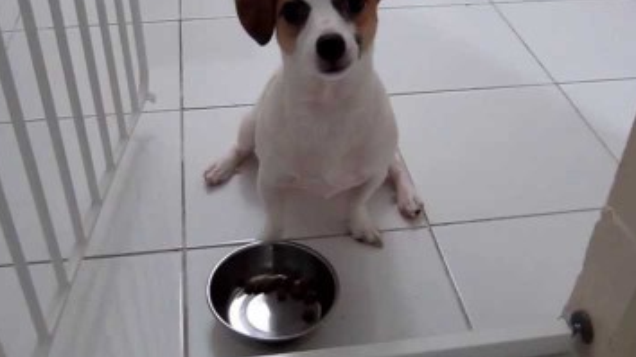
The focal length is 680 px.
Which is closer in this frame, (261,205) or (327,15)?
(327,15)

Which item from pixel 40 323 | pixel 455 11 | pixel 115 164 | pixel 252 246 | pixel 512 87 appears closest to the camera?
pixel 40 323

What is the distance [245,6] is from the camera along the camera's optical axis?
1030mm

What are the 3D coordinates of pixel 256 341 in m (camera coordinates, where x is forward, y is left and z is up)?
(1.02, 0.09, -0.24)

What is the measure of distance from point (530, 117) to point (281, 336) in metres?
0.83

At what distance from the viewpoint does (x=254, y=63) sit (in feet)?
5.64

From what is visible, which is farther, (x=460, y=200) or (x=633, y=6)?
(x=633, y=6)

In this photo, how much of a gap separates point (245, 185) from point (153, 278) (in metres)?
0.28

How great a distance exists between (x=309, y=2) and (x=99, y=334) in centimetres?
61

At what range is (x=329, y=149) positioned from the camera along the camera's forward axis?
3.58 feet

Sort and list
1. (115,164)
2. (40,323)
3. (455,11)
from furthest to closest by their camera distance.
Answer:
(455,11) → (115,164) → (40,323)

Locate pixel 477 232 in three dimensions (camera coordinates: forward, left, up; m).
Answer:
(1.26, -0.29, -0.10)

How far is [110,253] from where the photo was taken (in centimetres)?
121

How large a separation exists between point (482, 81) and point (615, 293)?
877 millimetres

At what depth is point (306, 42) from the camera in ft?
3.16

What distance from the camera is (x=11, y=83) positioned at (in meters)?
0.83

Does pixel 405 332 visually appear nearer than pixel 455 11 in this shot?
Yes

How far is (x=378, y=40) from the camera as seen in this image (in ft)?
5.92

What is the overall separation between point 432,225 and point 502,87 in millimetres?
519

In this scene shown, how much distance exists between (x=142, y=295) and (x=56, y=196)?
33cm

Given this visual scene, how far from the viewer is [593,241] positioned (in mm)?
895

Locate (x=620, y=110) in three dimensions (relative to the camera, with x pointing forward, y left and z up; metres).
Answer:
(1.56, -0.69, 0.16)

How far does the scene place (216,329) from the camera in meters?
1.08
